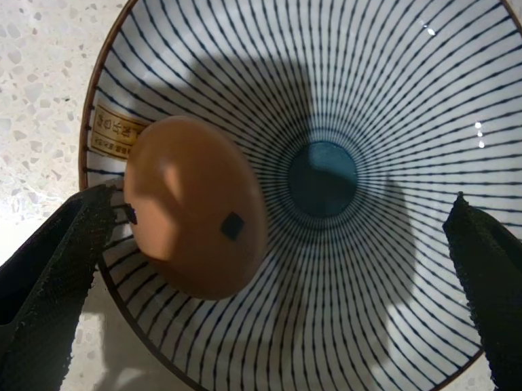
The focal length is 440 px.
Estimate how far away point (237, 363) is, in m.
0.157
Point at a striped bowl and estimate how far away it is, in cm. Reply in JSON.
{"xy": [413, 310], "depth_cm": 18.0}
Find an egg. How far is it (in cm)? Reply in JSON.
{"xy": [196, 204], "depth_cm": 11.7}
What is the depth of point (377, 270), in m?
0.178
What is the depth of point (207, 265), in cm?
12.4
